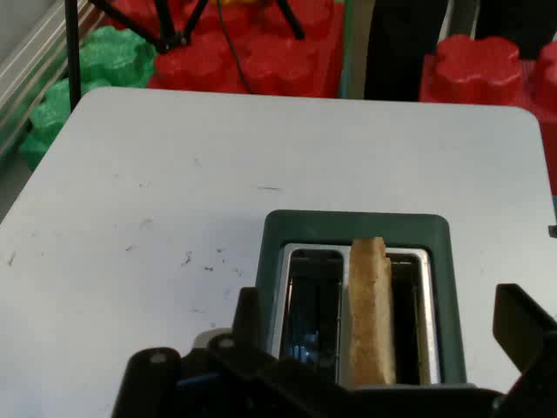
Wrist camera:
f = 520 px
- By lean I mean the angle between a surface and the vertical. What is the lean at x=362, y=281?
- 78 deg
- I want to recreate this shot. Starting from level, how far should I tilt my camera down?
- 50 deg
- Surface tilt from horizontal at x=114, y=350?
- 0 deg
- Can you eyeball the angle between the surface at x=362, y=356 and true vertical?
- 59 deg
